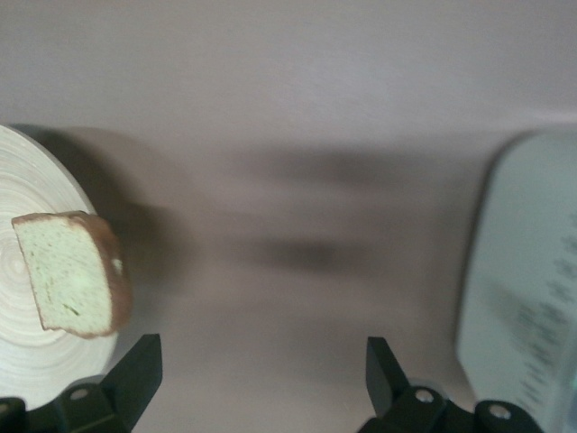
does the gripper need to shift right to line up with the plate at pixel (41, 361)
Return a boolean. False
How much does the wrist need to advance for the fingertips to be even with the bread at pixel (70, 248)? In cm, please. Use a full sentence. In the pointing direction, the distance still to close between the jaws and the bread at pixel (70, 248) is 13.6cm.
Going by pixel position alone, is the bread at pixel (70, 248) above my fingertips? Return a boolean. True.
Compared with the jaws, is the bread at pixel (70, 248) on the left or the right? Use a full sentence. Relative to my fingers, the bread at pixel (70, 248) is on my left.
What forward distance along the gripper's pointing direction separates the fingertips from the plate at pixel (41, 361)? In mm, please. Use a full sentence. The remaining forward travel before the fingers are even with the plate at pixel (41, 361) is 246mm.
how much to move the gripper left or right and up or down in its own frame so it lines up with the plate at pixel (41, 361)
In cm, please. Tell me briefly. Shift 29.2cm left and 14.4cm down.
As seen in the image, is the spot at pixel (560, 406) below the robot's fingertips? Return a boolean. True.
